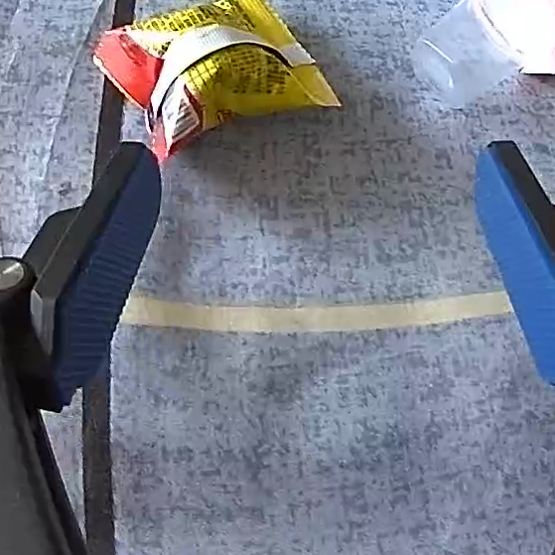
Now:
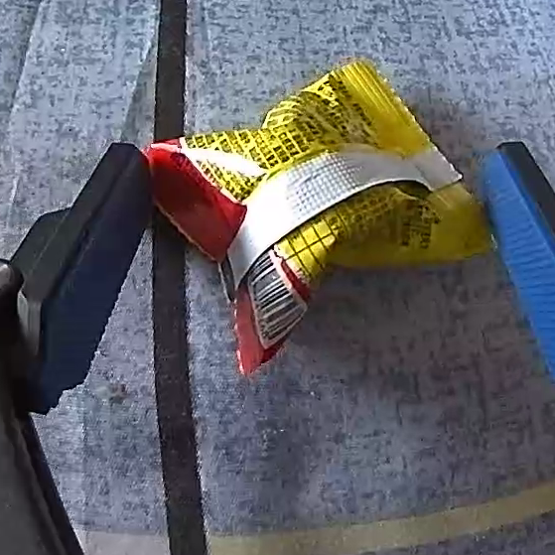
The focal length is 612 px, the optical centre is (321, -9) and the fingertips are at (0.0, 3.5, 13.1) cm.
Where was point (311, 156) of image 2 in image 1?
[206, 25]
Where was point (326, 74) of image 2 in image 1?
out of view
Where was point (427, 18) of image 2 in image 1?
out of view
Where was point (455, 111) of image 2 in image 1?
[323, 34]
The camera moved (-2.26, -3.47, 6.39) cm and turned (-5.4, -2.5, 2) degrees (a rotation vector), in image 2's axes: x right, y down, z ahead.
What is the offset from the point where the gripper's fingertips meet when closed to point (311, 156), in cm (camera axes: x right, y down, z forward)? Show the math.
Match in image 1: (206, 25)
Lens distortion: small
With the camera's turn undone = (206, 25) rotated by (5.4, 2.5, -2) degrees = (234, -29)
Parallax in y = -29 - 156 = -185 px
Pixels from centre = -29 - (-9) = -20 px
Depth = (focal length · move down - pixels from centre · move ahead) / parallax = (612 · (-3.47) - (-20) · 6.39) / (-185) = (-2123.64 - (-127.8)) / (-185) = -1995.84 / (-185) = 10.8 cm
Right of the camera = (x - centre x) · depth / focal length = (311 - 321) · 10.8 / 612 = -0.2 cm
Down from the camera = (y - centre y) · depth / focal length = (156 - (-9)) · 10.8 / 612 = 2.9 cm
From the fingertips = (right, down, depth) - fingertips = (-0.2, 2.9, 10.8) - (0.0, 3.5, 13.1) = (-0.2, -0.6, -2.3) cm
Would the fingertips close on that exact spot? maybe
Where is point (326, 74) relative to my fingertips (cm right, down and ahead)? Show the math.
Match in image 1: out of view, so can't triangulate
Depth ≈ 13.7 cm
Right of the camera = (x - centre x) · depth / focal length = (326 - 321) · 13.7 / 612 = 0.1 cm
Down from the camera = (y - centre y) · depth / focal length = (74 - (-9)) · 13.7 / 612 = 1.9 cm
From the fingertips = (right, down, depth) - fingertips = (0.1, 1.9, 13.7) - (0.0, 3.5, 13.1) = (0.1, -1.6, 0.6) cm
Would the fingertips close on that exact spot? maybe
